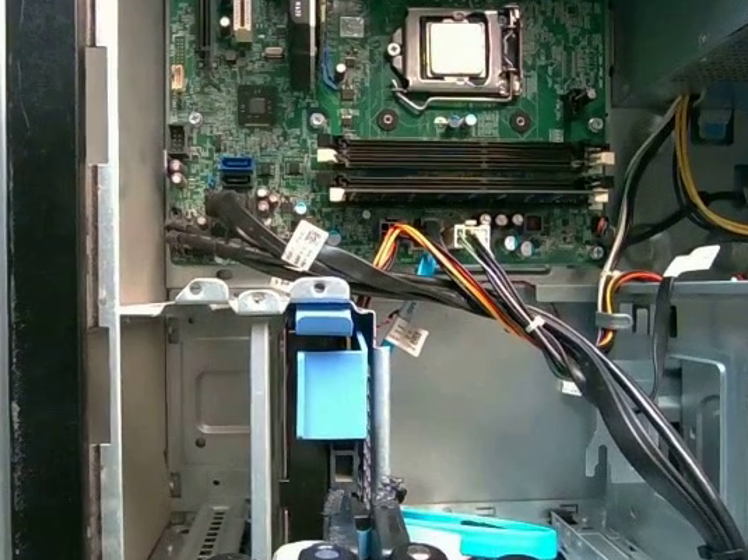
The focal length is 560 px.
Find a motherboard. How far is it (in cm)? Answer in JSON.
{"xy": [364, 95], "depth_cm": 30.2}
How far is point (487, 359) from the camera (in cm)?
32.6
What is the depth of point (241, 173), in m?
0.290
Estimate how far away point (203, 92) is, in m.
0.297
